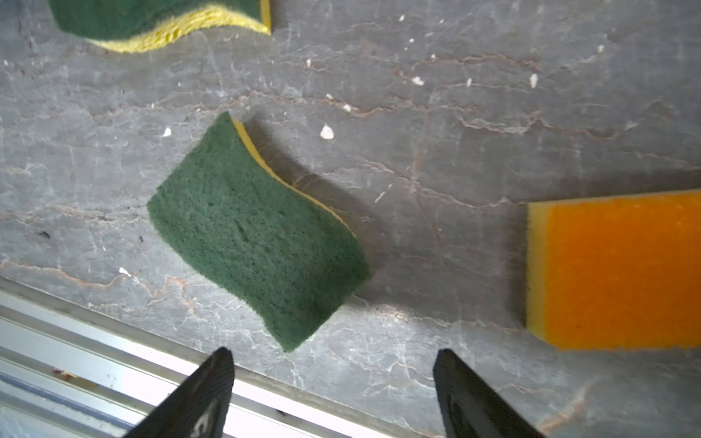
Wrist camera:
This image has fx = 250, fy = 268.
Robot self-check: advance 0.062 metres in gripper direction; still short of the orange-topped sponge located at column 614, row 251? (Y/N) N
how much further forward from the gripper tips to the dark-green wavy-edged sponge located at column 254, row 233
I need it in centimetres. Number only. 5.0
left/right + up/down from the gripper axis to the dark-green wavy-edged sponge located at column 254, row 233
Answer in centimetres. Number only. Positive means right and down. (-4.5, -2.4)
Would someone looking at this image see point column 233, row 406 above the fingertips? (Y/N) N
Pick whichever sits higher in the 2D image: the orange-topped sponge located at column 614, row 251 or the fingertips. the orange-topped sponge located at column 614, row 251
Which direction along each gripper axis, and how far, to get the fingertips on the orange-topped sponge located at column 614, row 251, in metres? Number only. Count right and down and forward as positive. (0.132, -0.023, 0.037)
